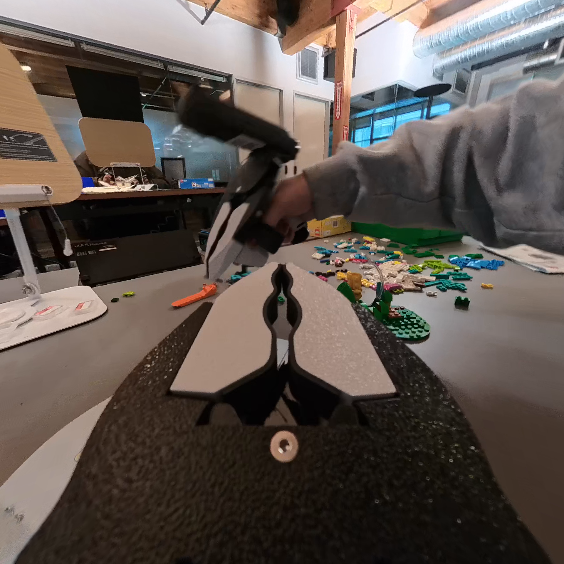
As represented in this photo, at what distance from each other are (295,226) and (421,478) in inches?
11.07

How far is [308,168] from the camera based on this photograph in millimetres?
264

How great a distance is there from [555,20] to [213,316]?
19.283 feet

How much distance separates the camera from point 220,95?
3.742 metres

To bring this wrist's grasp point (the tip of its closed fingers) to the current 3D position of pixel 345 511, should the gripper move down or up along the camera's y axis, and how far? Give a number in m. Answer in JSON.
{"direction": "down", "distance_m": 0.049}

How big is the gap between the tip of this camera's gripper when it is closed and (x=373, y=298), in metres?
0.259

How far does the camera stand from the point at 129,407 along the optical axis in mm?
60

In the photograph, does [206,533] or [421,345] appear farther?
[421,345]

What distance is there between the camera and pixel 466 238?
706 mm

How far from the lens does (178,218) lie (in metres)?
1.656

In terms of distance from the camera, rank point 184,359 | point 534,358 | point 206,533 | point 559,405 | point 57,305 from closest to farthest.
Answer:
point 206,533
point 184,359
point 559,405
point 534,358
point 57,305

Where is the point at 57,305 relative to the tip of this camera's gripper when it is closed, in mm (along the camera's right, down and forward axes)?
(-330, 44, 203)

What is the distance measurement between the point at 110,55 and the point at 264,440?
442.3 centimetres

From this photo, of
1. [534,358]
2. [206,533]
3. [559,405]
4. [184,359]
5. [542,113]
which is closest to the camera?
[206,533]

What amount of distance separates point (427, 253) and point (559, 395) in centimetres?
41.3

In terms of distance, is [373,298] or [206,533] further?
[373,298]

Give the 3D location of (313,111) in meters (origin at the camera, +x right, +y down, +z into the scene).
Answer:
(0.632, -3.382, 4.693)

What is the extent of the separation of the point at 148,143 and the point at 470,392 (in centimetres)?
181.3

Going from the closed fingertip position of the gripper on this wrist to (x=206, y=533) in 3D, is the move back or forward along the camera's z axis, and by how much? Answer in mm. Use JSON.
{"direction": "back", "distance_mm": 105}

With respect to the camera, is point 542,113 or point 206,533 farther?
point 542,113

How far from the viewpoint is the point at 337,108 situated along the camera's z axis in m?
3.439

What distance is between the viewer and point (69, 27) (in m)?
2.513

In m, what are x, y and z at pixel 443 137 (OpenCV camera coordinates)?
(0.159, -0.143, 0.234)

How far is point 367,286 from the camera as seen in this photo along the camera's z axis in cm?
39.7

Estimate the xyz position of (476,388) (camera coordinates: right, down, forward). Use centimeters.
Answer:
(16.4, 9.0, 20.0)

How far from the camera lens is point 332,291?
0.103 meters

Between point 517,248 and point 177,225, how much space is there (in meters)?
1.734
